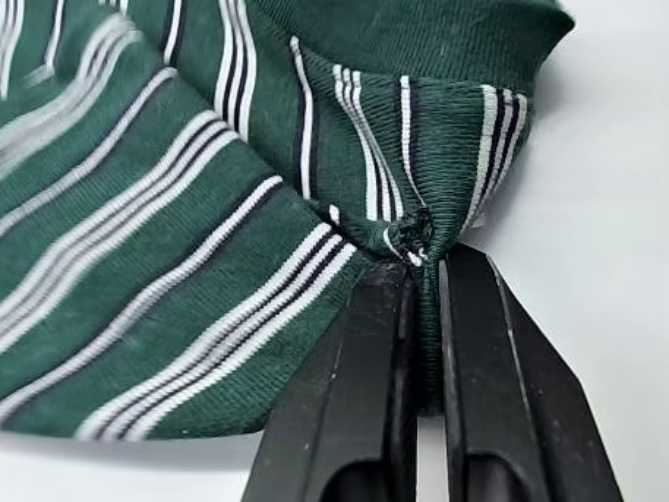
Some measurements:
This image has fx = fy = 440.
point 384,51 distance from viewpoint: 4.3 inches
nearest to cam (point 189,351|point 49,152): point 189,351
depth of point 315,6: 4.8 inches
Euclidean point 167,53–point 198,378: 4.1 inches
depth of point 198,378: 4.2 inches
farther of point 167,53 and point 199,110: point 167,53
